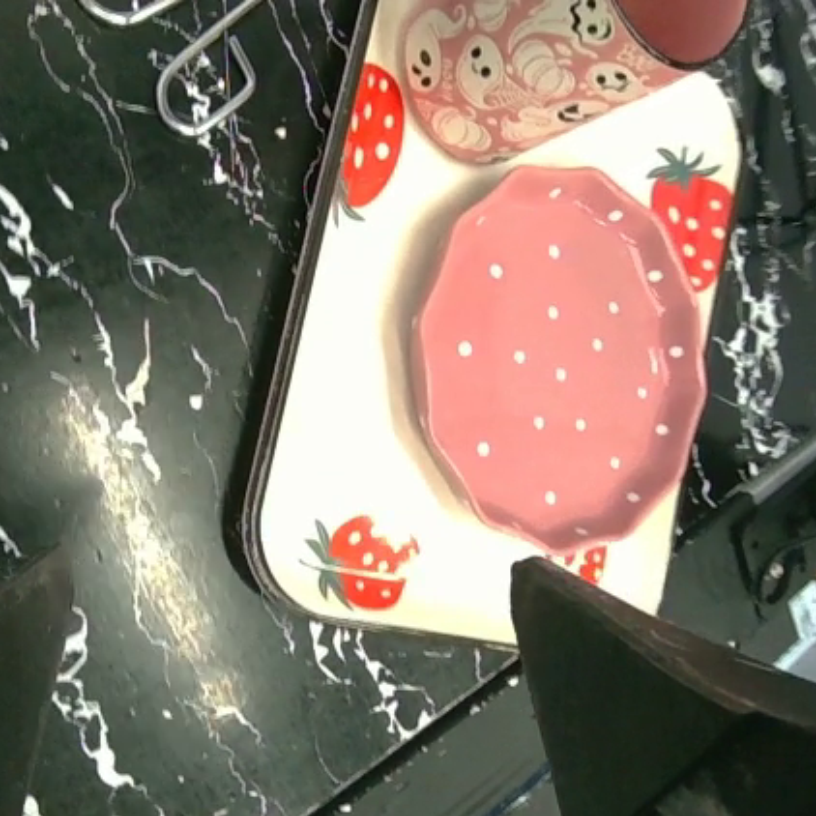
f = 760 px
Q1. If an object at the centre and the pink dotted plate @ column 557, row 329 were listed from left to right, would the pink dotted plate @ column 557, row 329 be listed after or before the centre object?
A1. after

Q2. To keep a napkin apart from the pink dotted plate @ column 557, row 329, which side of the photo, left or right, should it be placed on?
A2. left

